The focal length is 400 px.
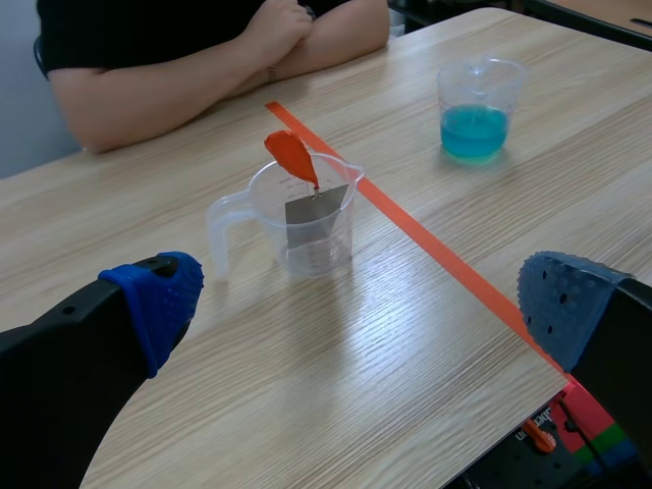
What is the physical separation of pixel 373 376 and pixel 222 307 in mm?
151

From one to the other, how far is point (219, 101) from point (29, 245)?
34.3 centimetres

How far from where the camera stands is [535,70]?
0.61 metres

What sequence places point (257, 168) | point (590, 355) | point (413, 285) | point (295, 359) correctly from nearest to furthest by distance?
1. point (590, 355)
2. point (295, 359)
3. point (413, 285)
4. point (257, 168)

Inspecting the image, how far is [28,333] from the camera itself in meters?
0.06

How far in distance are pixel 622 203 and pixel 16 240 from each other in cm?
66.7

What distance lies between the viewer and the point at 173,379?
324mm

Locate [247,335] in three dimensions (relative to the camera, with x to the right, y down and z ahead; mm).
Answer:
(-71, 72, 345)

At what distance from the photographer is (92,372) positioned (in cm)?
7.6

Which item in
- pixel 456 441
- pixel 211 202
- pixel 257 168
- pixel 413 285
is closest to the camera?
pixel 456 441

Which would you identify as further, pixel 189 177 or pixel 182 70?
pixel 182 70

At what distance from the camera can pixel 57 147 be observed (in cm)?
77.3

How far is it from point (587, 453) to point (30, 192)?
668 mm

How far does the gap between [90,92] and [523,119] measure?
1.826 feet

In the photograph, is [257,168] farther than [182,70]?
No

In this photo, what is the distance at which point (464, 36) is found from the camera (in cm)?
72.4

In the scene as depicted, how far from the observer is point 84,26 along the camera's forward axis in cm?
48.8

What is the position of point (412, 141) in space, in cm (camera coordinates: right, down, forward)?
(10.7, -14.4, 51.7)

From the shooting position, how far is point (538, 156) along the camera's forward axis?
1.542 feet

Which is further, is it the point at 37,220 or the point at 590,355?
the point at 37,220

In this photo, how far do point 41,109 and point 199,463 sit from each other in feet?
2.48

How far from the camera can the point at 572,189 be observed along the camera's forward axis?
1.402ft

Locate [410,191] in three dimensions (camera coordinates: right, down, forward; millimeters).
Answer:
(91, -69, 450)
